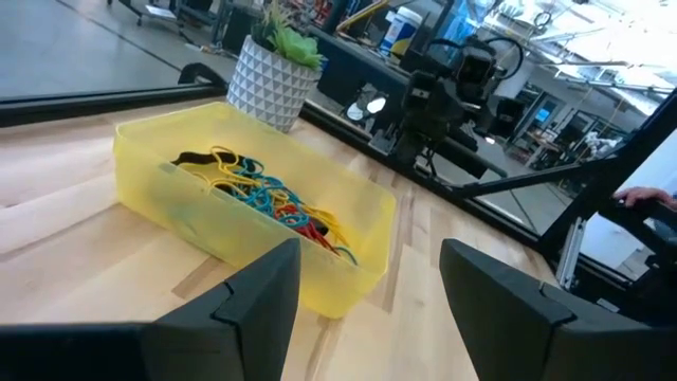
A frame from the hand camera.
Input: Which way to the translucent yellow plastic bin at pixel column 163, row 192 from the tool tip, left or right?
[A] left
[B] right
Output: A
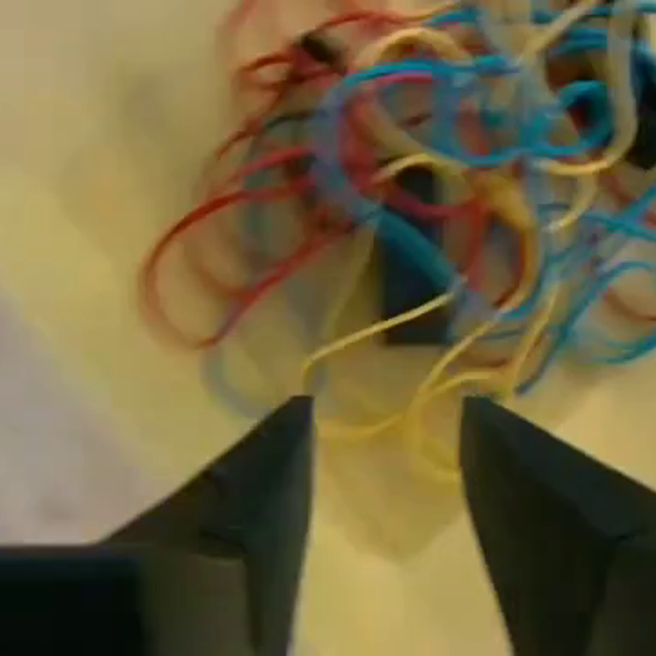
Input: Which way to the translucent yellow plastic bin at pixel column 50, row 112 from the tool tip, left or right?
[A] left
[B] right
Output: A
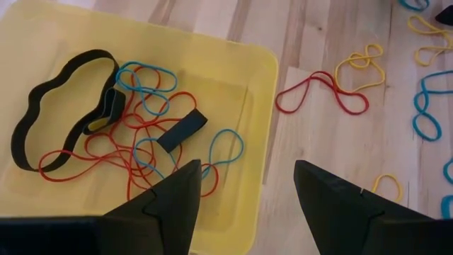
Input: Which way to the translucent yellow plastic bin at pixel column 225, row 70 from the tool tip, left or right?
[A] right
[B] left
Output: B
